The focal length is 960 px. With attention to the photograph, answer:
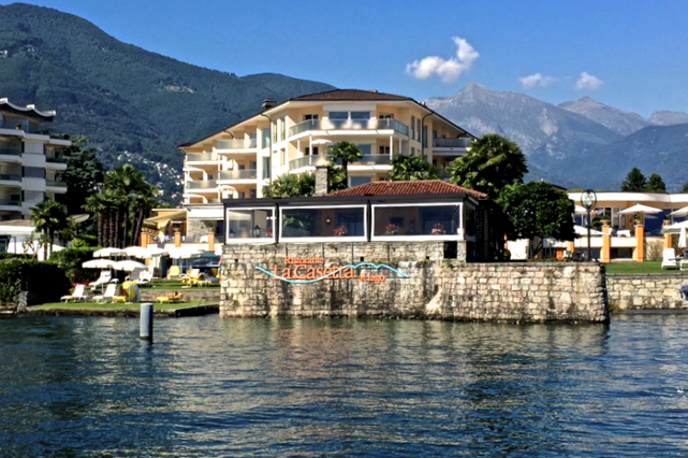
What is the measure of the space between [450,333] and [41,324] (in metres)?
18.3

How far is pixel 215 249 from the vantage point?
71.6m

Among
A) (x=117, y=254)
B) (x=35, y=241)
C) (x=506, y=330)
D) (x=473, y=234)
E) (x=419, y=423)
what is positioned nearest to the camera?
(x=419, y=423)

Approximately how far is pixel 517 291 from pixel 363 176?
109 feet

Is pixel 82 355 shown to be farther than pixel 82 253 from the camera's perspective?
No

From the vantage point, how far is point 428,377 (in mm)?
25776

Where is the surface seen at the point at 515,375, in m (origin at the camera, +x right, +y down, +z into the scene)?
(4.67, 3.98, 26.07)

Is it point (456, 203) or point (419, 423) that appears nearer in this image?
point (419, 423)

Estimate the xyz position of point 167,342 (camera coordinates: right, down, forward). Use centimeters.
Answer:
(-626, 402, 3409)

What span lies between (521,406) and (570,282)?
1753 cm

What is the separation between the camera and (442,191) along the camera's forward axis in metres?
43.8

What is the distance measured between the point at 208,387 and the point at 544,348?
1216 cm

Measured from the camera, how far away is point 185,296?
164 ft

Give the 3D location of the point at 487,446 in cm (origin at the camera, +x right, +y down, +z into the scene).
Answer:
(275, 416, 1834)

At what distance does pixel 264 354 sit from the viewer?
100 ft

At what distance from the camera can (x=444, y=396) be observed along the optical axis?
76.0 feet

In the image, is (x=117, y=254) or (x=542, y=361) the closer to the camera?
(x=542, y=361)

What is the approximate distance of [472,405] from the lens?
2207cm

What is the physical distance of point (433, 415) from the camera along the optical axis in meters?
21.0

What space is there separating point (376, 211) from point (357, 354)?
13.0m

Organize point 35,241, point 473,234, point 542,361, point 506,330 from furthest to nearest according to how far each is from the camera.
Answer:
point 35,241
point 473,234
point 506,330
point 542,361

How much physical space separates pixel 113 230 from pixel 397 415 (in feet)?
167

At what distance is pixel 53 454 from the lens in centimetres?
1781
